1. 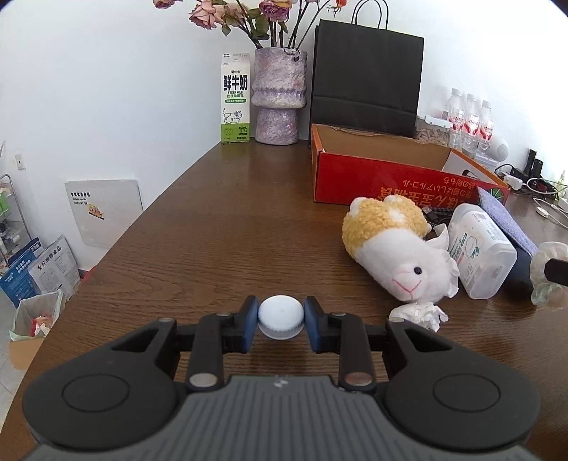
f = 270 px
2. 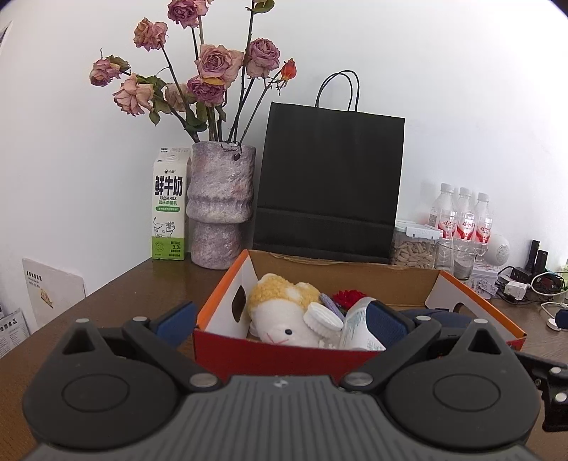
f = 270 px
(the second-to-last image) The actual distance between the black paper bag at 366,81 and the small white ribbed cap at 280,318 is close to 23.1 inches.
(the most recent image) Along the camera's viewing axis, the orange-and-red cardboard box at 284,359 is 7.0 inches out.
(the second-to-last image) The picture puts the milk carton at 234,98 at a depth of 22.5 inches.
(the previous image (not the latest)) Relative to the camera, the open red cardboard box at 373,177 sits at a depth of 12.8 inches.
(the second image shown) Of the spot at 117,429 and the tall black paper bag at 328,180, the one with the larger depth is the tall black paper bag at 328,180.
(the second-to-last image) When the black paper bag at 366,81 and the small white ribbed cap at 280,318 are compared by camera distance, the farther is the black paper bag.
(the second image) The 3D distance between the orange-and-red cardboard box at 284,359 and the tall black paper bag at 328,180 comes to 13.6 inches.
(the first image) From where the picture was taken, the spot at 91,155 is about 30.2 inches away.
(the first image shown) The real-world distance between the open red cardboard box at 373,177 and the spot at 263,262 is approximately 7.3 inches.
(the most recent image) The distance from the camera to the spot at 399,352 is 2.8 inches.
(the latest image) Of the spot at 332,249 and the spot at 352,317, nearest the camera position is the spot at 352,317.
